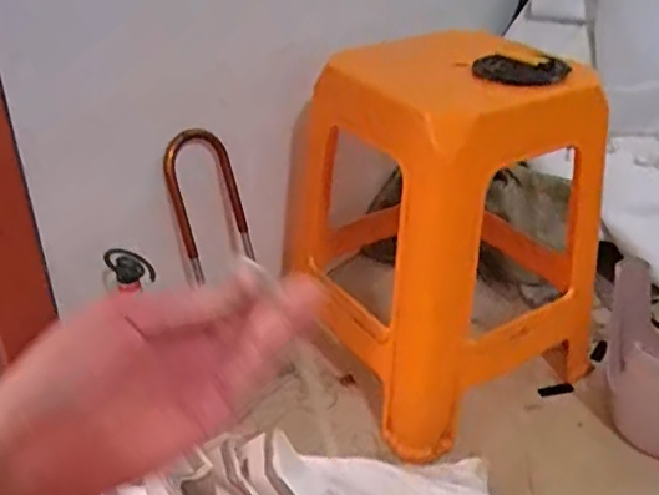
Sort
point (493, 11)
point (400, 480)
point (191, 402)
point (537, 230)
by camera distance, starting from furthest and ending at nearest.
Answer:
point (493, 11) > point (537, 230) > point (400, 480) > point (191, 402)

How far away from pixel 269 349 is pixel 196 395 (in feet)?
0.10

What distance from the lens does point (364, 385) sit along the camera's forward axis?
1109 millimetres

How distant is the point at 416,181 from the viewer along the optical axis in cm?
82.2

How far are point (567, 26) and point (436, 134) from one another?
2.500 feet

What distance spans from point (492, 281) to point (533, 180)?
0.638ft

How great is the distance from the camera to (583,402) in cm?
103.9

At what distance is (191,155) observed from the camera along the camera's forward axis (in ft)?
3.21

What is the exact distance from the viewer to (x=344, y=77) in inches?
38.65

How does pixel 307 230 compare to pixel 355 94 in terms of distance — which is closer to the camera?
pixel 355 94

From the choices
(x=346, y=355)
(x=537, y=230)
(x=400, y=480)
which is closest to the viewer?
(x=400, y=480)

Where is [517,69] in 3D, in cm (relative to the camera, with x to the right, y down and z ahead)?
(23.4, -22.2, 88.8)

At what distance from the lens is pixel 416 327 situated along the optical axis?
0.90 meters

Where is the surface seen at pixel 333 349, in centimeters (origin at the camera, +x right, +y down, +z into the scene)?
(0.6, 15.5, 108.4)

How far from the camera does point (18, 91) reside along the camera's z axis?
85.7cm

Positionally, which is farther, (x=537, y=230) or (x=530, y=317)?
(x=537, y=230)

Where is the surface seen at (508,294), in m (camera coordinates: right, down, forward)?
(0.322, 0.085, 1.283)

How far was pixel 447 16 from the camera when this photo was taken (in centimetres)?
157.5

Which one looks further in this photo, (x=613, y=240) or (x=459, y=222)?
(x=613, y=240)

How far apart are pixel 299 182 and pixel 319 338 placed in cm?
24.3

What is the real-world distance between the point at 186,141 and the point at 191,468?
1.564 feet

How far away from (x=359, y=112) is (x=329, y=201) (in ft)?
0.52

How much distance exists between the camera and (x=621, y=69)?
1381 mm
